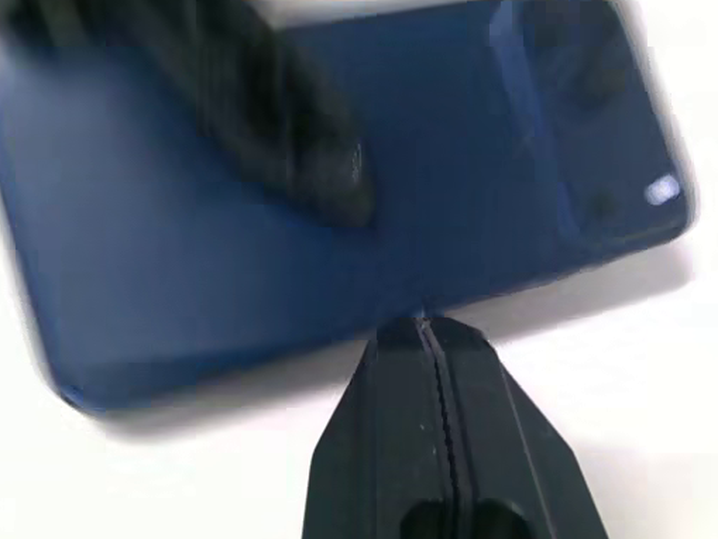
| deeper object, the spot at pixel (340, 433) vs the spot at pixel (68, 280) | the spot at pixel (68, 280) |
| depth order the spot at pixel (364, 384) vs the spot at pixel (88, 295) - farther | the spot at pixel (88, 295) |
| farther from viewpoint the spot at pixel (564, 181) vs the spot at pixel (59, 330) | the spot at pixel (564, 181) |
